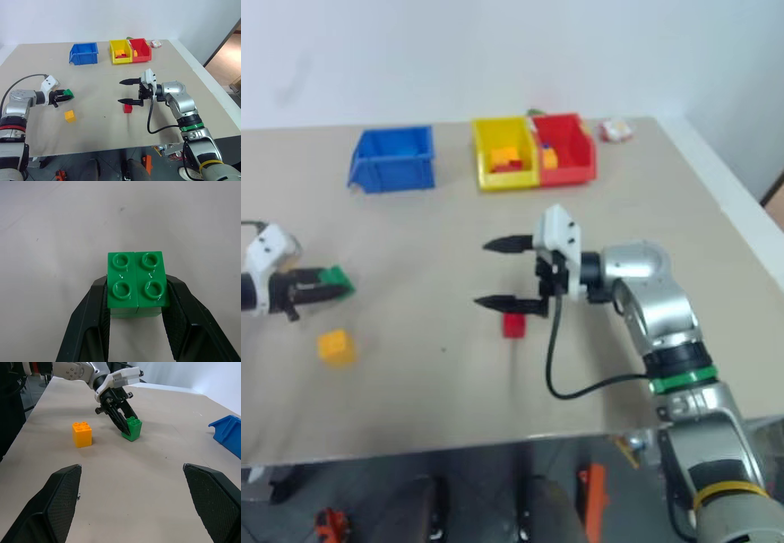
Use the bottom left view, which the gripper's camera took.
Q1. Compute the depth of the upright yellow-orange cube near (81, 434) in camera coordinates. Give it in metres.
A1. About 0.282 metres from the camera.

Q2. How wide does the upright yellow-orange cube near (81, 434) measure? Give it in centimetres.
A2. Approximately 3.9 centimetres.

